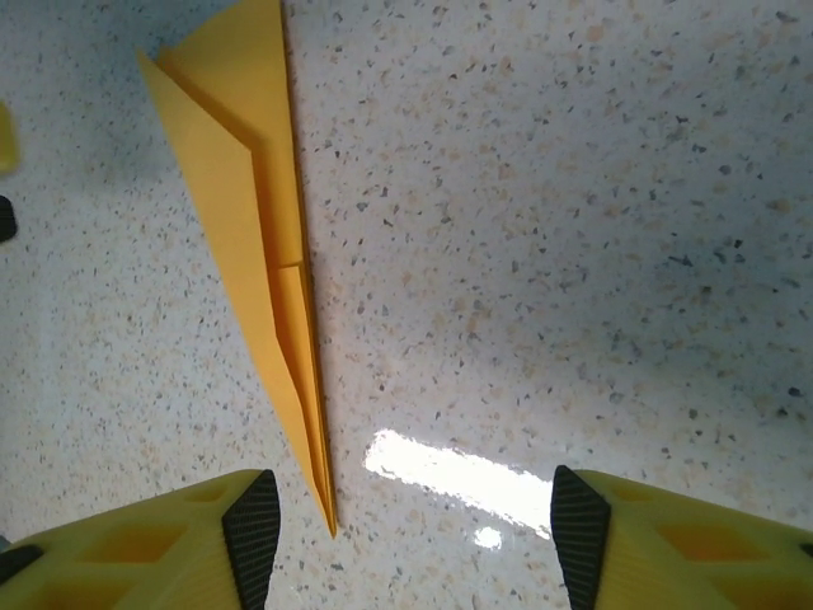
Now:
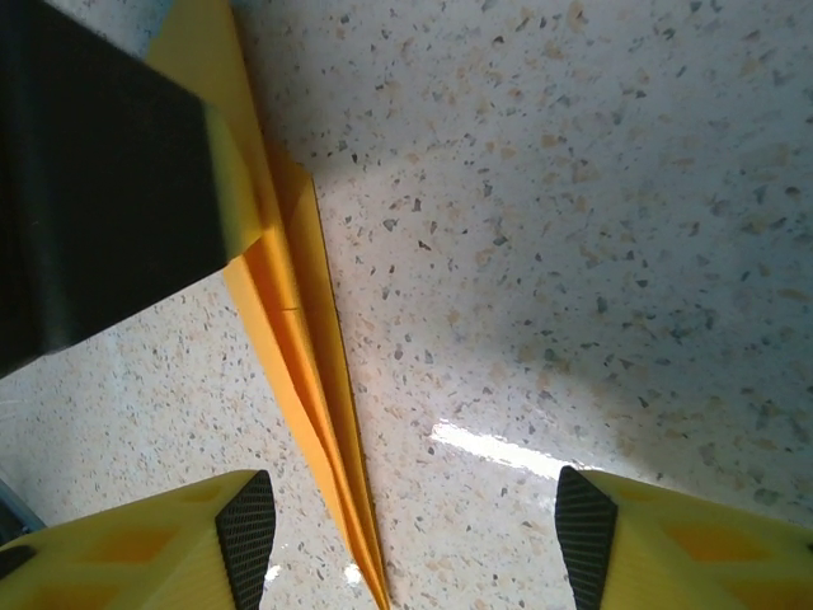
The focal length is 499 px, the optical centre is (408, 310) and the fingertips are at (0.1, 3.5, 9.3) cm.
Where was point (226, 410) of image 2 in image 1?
[197, 368]
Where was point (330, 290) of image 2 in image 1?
[308, 258]
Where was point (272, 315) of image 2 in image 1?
[270, 270]
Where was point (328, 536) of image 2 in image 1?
[286, 474]
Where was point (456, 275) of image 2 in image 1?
[411, 245]
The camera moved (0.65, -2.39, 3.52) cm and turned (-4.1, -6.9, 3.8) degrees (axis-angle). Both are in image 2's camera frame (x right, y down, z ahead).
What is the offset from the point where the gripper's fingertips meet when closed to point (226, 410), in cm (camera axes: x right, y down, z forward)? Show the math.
Match in image 1: (197, 368)
Lens distortion: small
Without the rotation = (197, 368) rotated by (4.1, 6.9, -3.8) degrees = (269, 342)
Disparity in y = 342 - 410 = -68 px
Pixels from centre = 342 - 310 = 32 px
Depth = (focal length × move down - pixels from centre × move ahead) / disparity = (499 × (-2.39) - 32 × 3.52) / (-68) = (-1192.61 - 112.64) / (-68) = -1305.25 / (-68) = 19.2 cm
Right of the camera = (x - centre x) × depth / focal length = (226 - 408) × 19.2 / 499 = -7.0 cm
Down from the camera = (y - centre y) × depth / focal length = (410 - 310) × 19.2 / 499 = 3.8 cm
Offset = (right, down, depth) - fingertips = (-7.0, 3.8, 19.2) - (0.1, 3.5, 9.3) = (-7.1, 0.3, 9.9) cm
If I closed now, would that point be between the fingertips? no
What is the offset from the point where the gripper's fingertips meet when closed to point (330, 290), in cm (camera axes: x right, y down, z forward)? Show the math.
Match in image 1: (308, 258)
Lens distortion: small
Without the rotation = (308, 258) rotated by (4.1, 6.9, -3.8) degrees = (364, 228)
Disparity in y = 228 - 290 = -62 px
Pixels from centre = 228 - 310 = -82 px
Depth = (focal length × move down - pixels from centre × move ahead) / disparity = (499 × (-2.39) - (-82) × 3.52) / (-62) = (-1192.61 - (-288.64)) / (-62) = -903.97 / (-62) = 14.6 cm
Right of the camera = (x - centre x) × depth / focal length = (330 - 408) × 14.6 / 499 = -2.3 cm
Down from the camera = (y - centre y) × depth / focal length = (290 - 310) × 14.6 / 499 = -0.6 cm
Offset = (right, down, depth) - fingertips = (-2.3, -0.6, 14.6) - (0.1, 3.5, 9.3) = (-2.4, -4.1, 5.3) cm
If I closed now, would that point be between the fingertips? no
